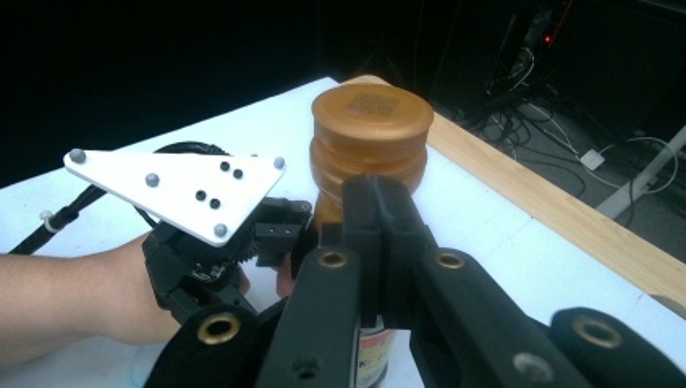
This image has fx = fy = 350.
which one closer to camera, pixel (237, 178) or pixel (343, 21)? pixel (237, 178)
Report the depth value at pixel (631, 68). In cm, please. Leave out the unit. 137.6
At what distance from the camera does pixel (70, 261) appear, in cm? Leave out the unit. 20.4
Report the depth value at pixel (67, 37). In cm, please. Leave out the unit. 66.2
Is pixel (358, 138) in excess of 5 cm from the lens? Answer yes or no. yes
I want to know how far pixel (612, 78) is from the camera. In cm, please. Leave out the unit. 145.5
